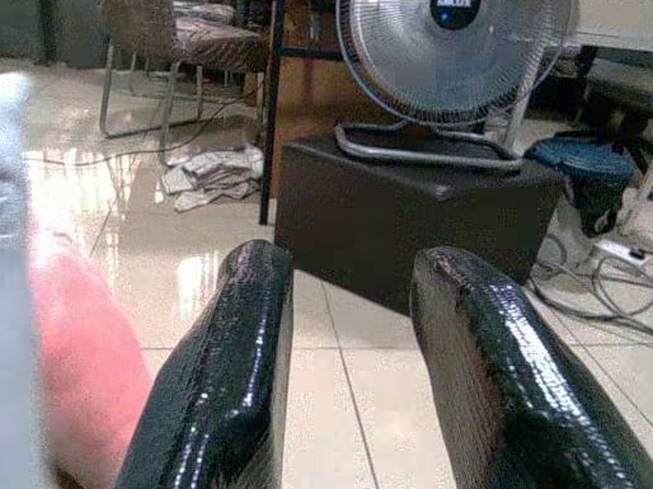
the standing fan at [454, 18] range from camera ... 97.1cm
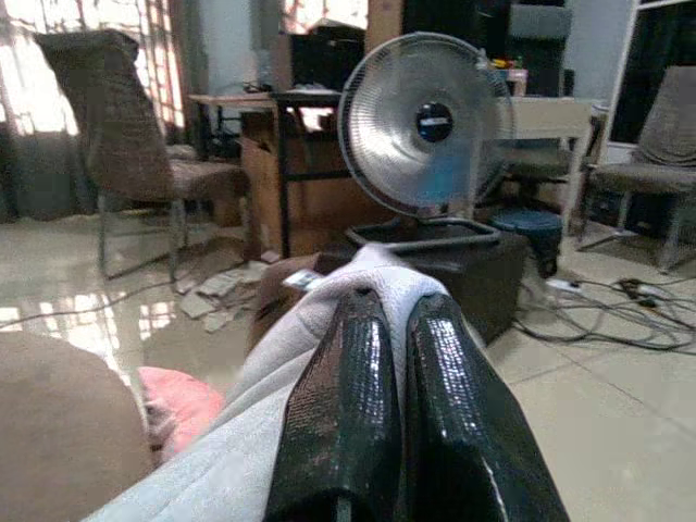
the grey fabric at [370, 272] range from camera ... 10.0cm
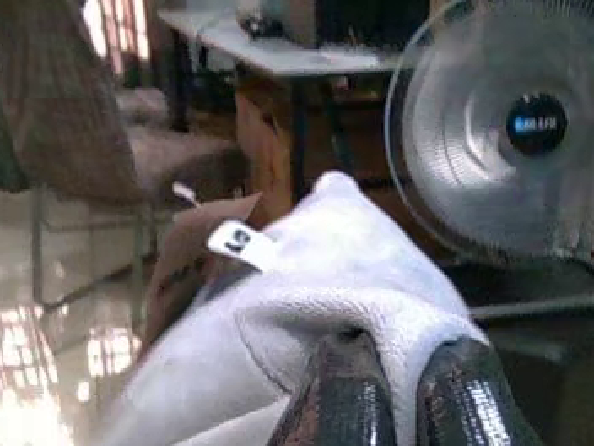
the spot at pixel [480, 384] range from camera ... 7.3cm
